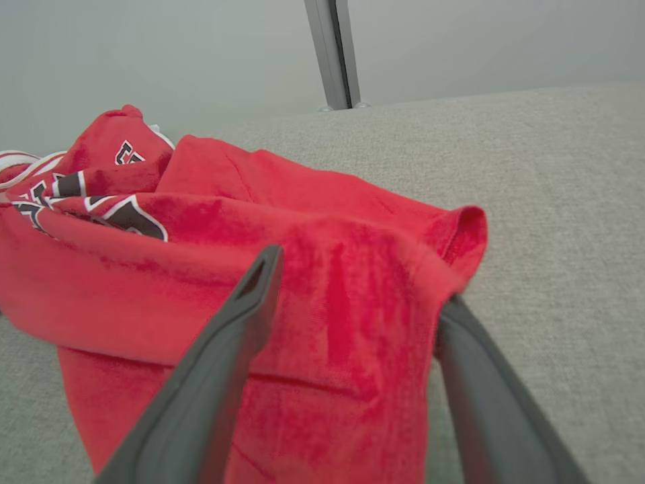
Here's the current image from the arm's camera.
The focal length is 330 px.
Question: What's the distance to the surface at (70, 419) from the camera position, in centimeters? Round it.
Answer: Roughly 15 cm from the viewpoint.

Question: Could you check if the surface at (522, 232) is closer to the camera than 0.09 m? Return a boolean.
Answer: False

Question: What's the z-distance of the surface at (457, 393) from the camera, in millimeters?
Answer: Around 69 mm.

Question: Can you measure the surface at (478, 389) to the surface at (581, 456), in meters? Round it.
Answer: About 0.07 m.

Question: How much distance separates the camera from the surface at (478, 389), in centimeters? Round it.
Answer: I'd say 6 cm.

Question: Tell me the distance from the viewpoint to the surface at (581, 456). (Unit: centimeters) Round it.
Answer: 10 cm or so.

